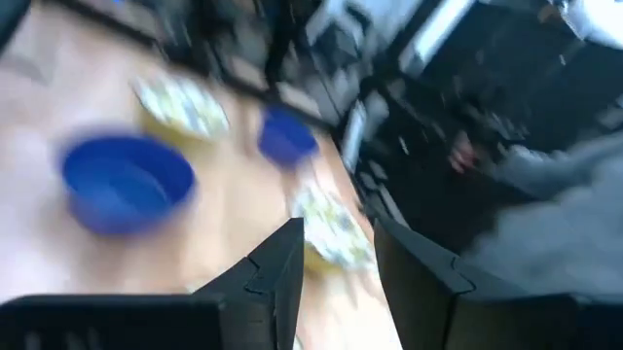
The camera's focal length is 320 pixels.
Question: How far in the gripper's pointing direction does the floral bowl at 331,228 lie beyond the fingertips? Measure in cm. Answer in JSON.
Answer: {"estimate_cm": 29.7}

